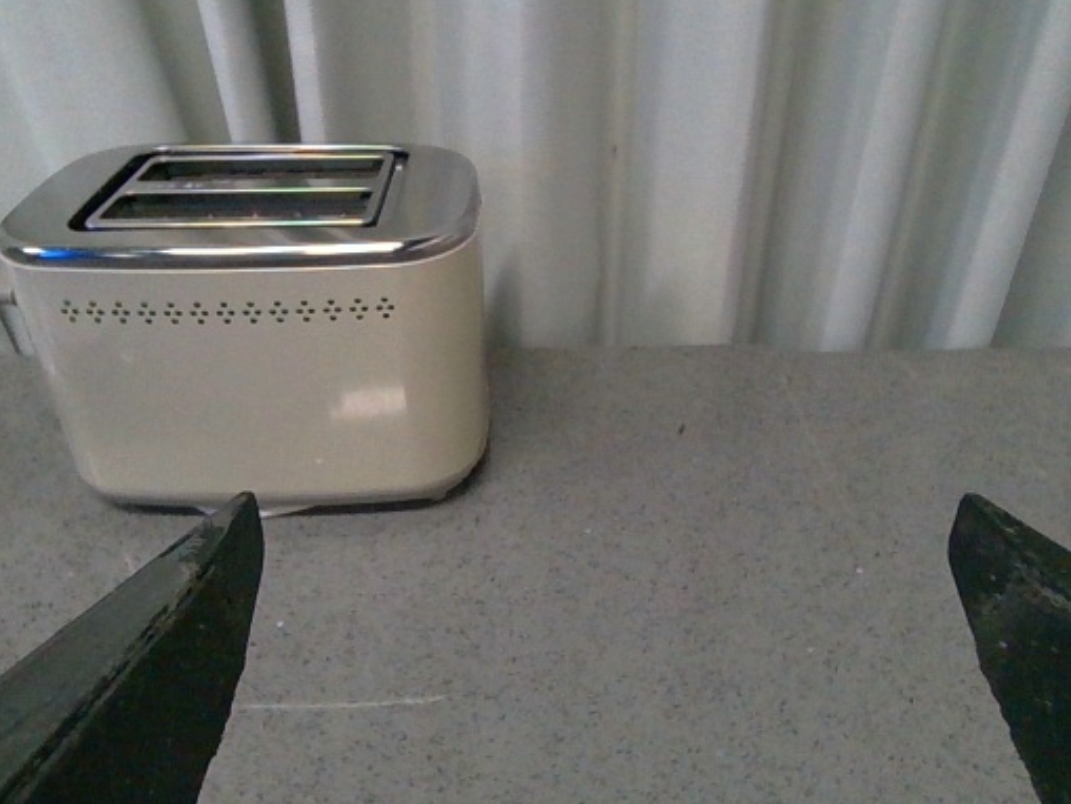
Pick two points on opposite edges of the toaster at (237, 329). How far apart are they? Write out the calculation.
Physical size ≈ 23.9 cm
Opposite edges: (28, 329), (482, 329)
Size in the image = 482 - 28 = 454 px
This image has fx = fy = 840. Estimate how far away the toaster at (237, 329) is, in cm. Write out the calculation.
Depth = focal length × physical size / size in the image = 840 × 23.9 / 454 = 44.2 cm
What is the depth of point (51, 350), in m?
0.440
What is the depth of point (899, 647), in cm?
42.1
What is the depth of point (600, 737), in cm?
38.0
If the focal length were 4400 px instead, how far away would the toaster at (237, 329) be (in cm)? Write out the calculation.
Depth = focal length × physical size / size in the image = 4400 × 23.9 / 454 = 231.6 cm
